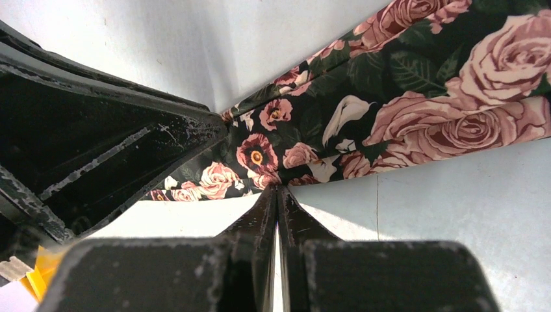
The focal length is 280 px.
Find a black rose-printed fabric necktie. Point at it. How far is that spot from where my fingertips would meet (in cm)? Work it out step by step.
Where the fingertips would meet: pixel (276, 190), depth ≈ 14.9 cm
Black rose-printed fabric necktie: pixel (423, 91), depth ≈ 8.7 cm
Ahead = object depth − fingertip depth = 8.7 − 14.9 = -6.2 cm
Right of the fingertips ≈ 4.7 cm
Down from the fingertips ≈ -3.8 cm
Straight-line distance = √(ahead² + right² + down²) = √((-6.2)² + 4.7² + (-3.8)²) = 8.7 cm
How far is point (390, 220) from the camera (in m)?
0.12
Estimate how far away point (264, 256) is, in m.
0.06
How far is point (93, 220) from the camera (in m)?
0.11
